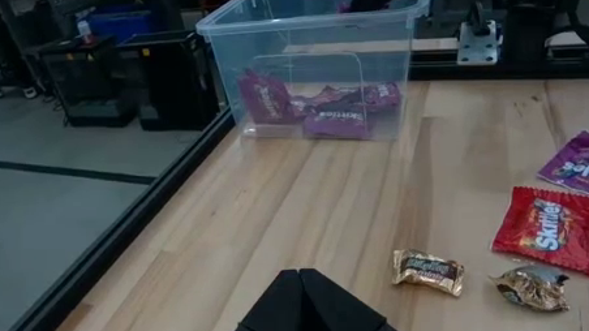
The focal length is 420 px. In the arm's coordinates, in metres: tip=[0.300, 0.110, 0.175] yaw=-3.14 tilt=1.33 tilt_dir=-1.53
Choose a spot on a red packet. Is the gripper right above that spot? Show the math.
Red packet: pixel (553, 230)
Where the gripper would land: below the image
Gap right in the image ≈ 0.204 m
Gap up in the image ≈ 0.188 m
Image right, in the arm's axes = (cos(yaw), sin(yaw)) = (cos(-3.14), sin(-3.14)) = (-1.000, -0.002)
Image up, in the arm's axes = (-sin(yaw), cos(yaw)) = (0.002, -1.000)
Move = gap right × image right + gap up × image up = 0.204 × (-1.000, -0.002) + 0.188 × (0.002, -1.000) = (-0.204, -0.188) m
Target = tip + move = (0.300, 0.110) + (-0.204, -0.188) = (0.096, -0.078) m
Distance to move = √((-0.204)² + (-0.188)²) = 0.277 m
Lined up (within 0.02 m)? 0.277 ≥ 0.02, so no
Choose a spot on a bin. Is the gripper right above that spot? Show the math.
Bin: pixel (312, 60)
Where the gripper would land: below the image
Gap right in the image ≈ 0.045 m
Gap up in the image ≈ 0.405 m
Image right, in the arm's axes = (cos(yaw), sin(yaw)) = (cos(-3.14), sin(-3.14)) = (-1.000, -0.002)
Image up, in the arm's axes = (-sin(yaw), cos(yaw)) = (0.002, -1.000)
Move = gap right × image right + gap up × image up = 0.045 × (-1.000, -0.002) + 0.405 × (0.002, -1.000) = (-0.044, -0.405) m
Target = tip + move = (0.300, 0.110) + (-0.044, -0.405) = (0.256, -0.295) m
Distance to move = √((-0.044)² + (-0.405)²) = 0.407 m
Lined up (within 0.02 m)? 0.407 ≥ 0.02, so no
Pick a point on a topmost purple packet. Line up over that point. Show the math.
Topmost purple packet: pixel (587, 168)
Where the gripper would land: below the image
Gap right in the image ≈ 0.279 m
Gap up in the image ≈ 0.267 m
Image right, in the arm's axes = (cos(yaw), sin(yaw)) = (cos(-3.14), sin(-3.14)) = (-1.000, -0.002)
Image up, in the arm's axes = (-sin(yaw), cos(yaw)) = (0.002, -1.000)
Move = gap right × image right + gap up × image up = 0.279 × (-1.000, -0.002) + 0.267 × (0.002, -1.000) = (-0.278, -0.268) m
Target = tip + move = (0.300, 0.110) + (-0.278, -0.268) = (0.022, -0.158) m
Distance to move = √((-0.278)² + (-0.268)²) = 0.386 m
Lined up before the move (within 0.02 m)? 0.386 ≥ 0.02, so no
